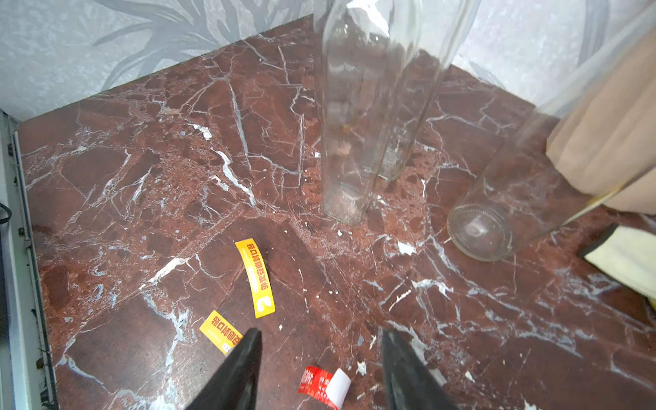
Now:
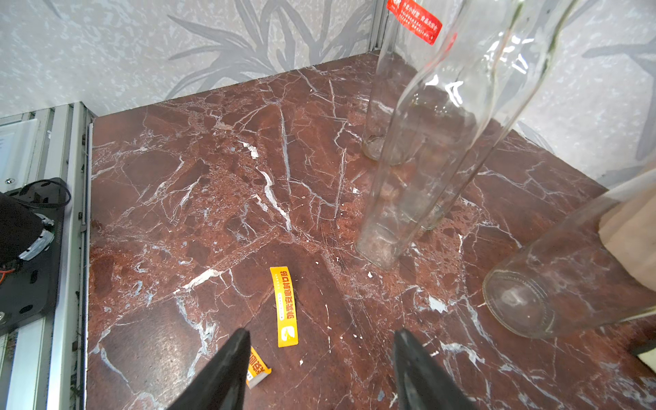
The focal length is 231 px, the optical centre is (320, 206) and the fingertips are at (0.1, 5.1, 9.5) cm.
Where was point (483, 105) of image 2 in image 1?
[405, 23]
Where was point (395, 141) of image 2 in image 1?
[330, 85]
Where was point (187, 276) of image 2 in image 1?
[151, 270]
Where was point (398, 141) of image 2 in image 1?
[332, 84]
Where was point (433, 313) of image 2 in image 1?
[403, 257]
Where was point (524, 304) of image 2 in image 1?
[486, 232]
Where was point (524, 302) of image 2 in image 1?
[486, 230]
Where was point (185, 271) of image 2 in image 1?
[149, 265]
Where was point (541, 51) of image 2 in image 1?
out of view
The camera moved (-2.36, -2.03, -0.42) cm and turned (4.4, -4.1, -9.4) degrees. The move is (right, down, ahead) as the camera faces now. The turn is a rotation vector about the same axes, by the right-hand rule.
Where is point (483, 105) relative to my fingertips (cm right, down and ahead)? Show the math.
Same point in image 1: (405, 23)
Lens distortion: small, but non-square pixels can throw off triangulation
Depth ≈ 13.1 cm
Right of the camera ≈ 9.3 cm
Down from the camera ≈ -5.4 cm
Offset = (right, down, depth) − fingertips = (9.3, -5.4, 13.1) − (0.1, 5.1, 9.5) = (9.2, -10.5, 3.6) cm
Between the fingers? no
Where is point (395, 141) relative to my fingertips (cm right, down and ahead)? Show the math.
Same point in image 1: (330, 85)
Lens distortion: small, but non-square pixels can throw off triangulation
Depth ≈ 16.4 cm
Right of the camera ≈ 5.4 cm
Down from the camera ≈ -4.3 cm
Offset = (right, down, depth) − fingertips = (5.4, -4.3, 16.4) − (0.1, 5.1, 9.5) = (5.3, -9.4, 6.9) cm
Between the fingers? no
